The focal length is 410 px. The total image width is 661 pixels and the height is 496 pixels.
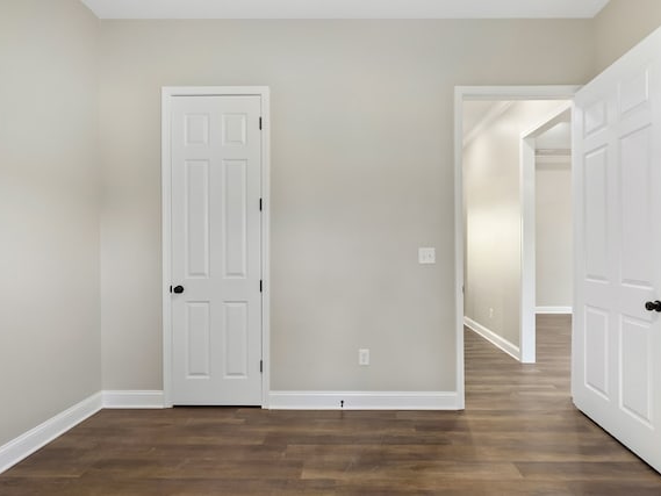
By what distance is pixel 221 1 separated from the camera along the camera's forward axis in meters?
2.93

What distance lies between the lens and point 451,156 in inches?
121

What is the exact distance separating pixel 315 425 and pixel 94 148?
2.64 meters

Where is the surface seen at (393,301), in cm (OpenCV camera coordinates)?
(49, 41, 312)

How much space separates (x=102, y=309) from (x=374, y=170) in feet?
7.78

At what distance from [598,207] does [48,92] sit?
3.70 meters

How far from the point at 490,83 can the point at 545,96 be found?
0.43m

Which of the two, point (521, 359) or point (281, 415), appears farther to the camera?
point (521, 359)

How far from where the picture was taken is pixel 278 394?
10.3 feet

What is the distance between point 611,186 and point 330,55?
2179 mm

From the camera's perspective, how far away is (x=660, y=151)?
82.7 inches

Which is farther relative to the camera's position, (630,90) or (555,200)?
(555,200)

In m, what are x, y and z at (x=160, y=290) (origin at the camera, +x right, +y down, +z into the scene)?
(-1.32, 0.34, 3.20)

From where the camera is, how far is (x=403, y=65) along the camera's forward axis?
3095mm

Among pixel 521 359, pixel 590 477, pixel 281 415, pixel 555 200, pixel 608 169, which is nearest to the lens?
pixel 590 477

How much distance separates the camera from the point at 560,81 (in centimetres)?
304

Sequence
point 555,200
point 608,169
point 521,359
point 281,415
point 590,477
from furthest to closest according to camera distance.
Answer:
point 555,200
point 521,359
point 281,415
point 608,169
point 590,477

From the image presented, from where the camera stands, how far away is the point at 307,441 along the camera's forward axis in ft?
8.44

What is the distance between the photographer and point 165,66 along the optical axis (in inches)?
125

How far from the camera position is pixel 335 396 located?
10.2 ft

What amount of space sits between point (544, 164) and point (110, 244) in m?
7.62

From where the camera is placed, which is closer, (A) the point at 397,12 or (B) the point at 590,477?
(B) the point at 590,477

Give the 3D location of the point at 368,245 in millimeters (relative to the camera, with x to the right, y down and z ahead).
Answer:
(299, -18, 3129)
